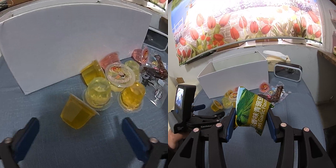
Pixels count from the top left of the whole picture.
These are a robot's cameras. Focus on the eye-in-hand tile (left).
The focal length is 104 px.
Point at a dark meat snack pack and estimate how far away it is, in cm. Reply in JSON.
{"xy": [156, 73], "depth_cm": 17.5}
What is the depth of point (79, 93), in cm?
16.2
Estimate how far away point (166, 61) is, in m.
0.239
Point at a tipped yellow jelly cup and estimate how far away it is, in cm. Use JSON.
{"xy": [76, 114], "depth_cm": 11.2}
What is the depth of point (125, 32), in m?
0.157
